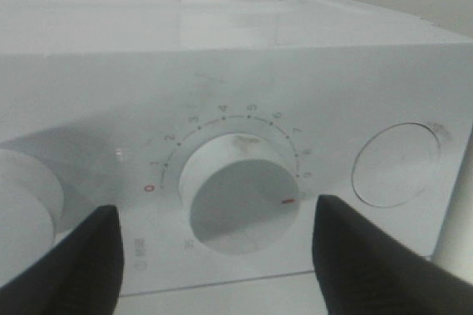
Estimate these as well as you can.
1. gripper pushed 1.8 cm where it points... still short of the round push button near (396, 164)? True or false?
true
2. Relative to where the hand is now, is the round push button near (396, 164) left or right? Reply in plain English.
Measured against the claw, the round push button near (396, 164) lies right.
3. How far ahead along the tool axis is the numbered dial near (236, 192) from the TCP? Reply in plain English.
The along-axis distance from the fingertips to the numbered dial near (236, 192) works out to 0.7 cm.
